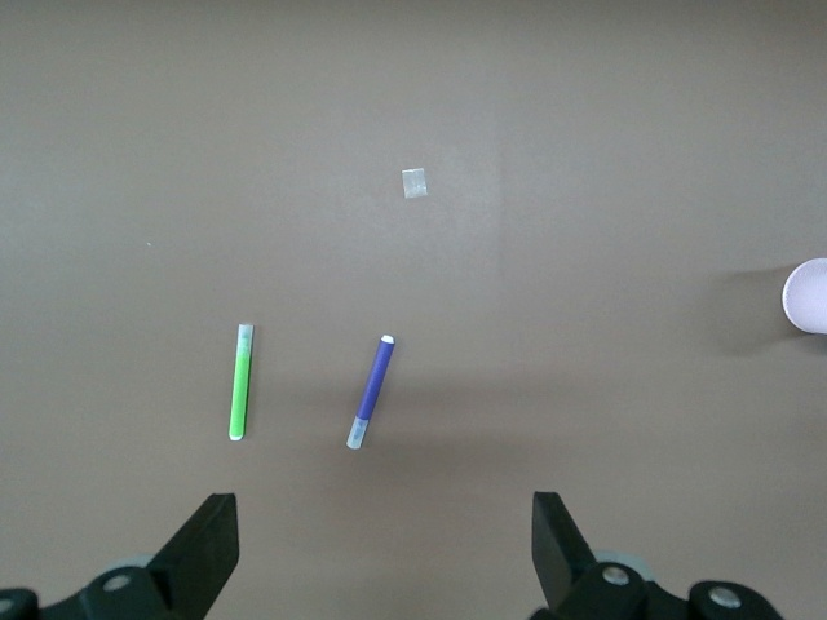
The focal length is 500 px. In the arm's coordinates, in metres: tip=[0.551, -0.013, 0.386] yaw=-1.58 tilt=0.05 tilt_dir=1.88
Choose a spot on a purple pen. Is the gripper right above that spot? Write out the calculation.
Purple pen: pixel (385, 345)
Where the gripper would land: (423, 335)
Offset right in the picture ≈ -0.042 m
Offset up in the picture ≈ -0.009 m
Picture right, in the arm's axes = (cos(yaw), sin(yaw)) = (cos(-1.58), sin(-1.58)) = (-0.009, -1.000)
Picture up, in the arm's axes = (-sin(yaw), cos(yaw)) = (1.000, -0.009)
Move = offset right × picture right + offset up × picture up = -0.042 × (-0.009, -1.000) + (-0.009) × (1.000, -0.009) = (-0.009, 0.042) m
Target = tip + move = (0.551, -0.013) + (-0.009, 0.042) = (0.542, 0.029) m
Length of the move = √((-0.009)² + 0.042²) = 0.043 m
Lined up (within 0.02 m)? 0.043 ≥ 0.02, so no
